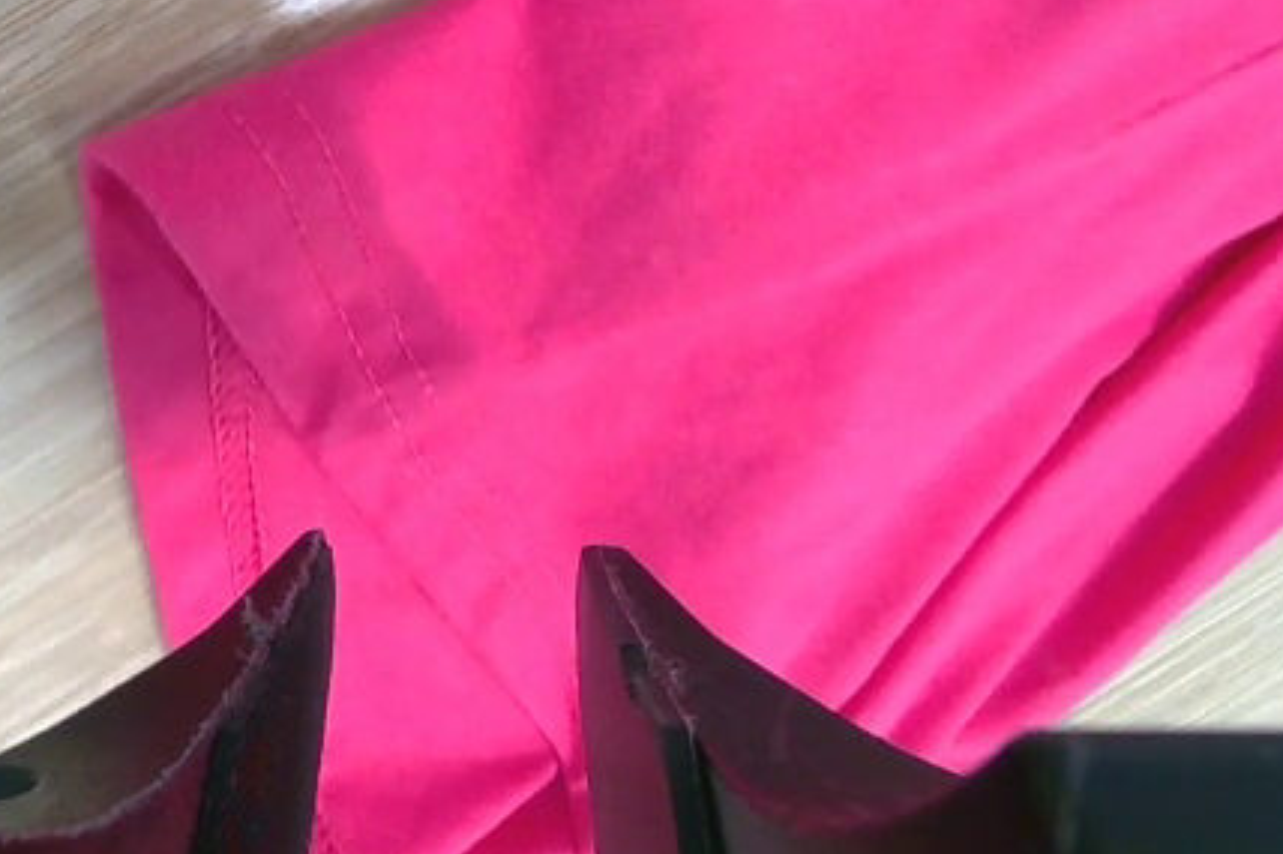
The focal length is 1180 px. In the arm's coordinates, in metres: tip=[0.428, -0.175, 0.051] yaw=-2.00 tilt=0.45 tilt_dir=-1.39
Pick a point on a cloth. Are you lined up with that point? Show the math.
Cloth: pixel (921, 250)
Going straight down, the gripper lands at: (391, 432)
Offset right in the picture: about 0.079 m
Offset up in the picture: about 0.021 m
Picture right, in the arm's axes = (cos(yaw), sin(yaw)) = (cos(-2.00), sin(-2.00)) = (-0.416, -0.909)
Picture up, in the arm's axes = (-sin(yaw), cos(yaw)) = (0.909, -0.416)
Move = offset right * picture right + offset up * picture up = 0.079 * (-0.416, -0.909) + 0.021 * (0.909, -0.416) = (-0.014, -0.081) m
Target = tip + move = (0.428, -0.175) + (-0.014, -0.081) = (0.414, -0.256) m
Length of the move = sqrt((-0.014)^2 + (-0.081)^2) = 0.082 m
Lined up (within 0.02 m)? 0.082 >= 0.02, so no
